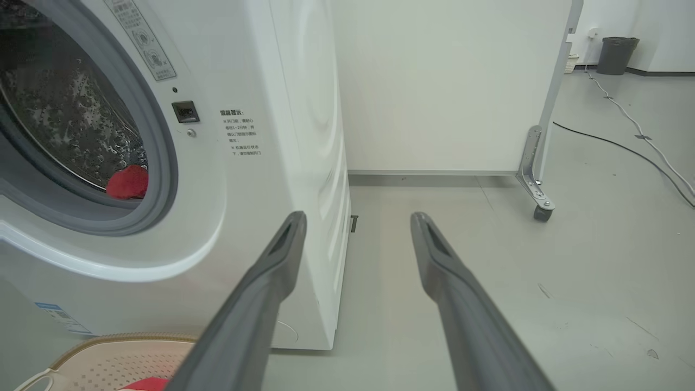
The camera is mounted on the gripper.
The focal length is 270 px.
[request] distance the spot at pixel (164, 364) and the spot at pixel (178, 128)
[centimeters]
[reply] roughly 39.8cm
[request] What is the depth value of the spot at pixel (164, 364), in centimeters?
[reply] roughly 42.1cm
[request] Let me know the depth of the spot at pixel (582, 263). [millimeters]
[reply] roughly 620mm
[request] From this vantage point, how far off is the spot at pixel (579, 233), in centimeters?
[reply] roughly 70.2cm
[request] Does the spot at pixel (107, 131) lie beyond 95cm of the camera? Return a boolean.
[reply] false
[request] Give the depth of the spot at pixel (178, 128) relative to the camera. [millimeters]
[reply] roughly 267mm
